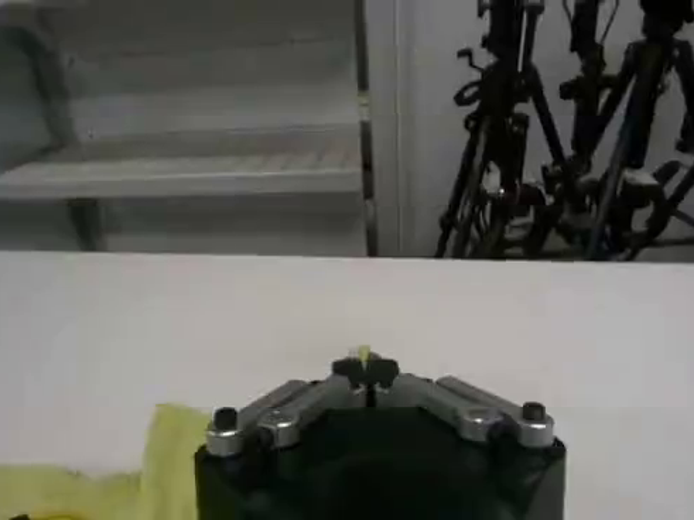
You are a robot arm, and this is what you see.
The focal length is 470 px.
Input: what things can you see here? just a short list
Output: gripper, white table, yellow-green cloth, shelf, black tripods
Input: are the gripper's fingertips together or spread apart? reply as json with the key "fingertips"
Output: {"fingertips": "together"}
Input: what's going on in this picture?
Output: a robot gripper is over a white table with a yellow-green cloth on it, with a shelf and some black tripods in the background.
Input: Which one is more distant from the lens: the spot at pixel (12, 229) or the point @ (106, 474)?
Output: the spot at pixel (12, 229)
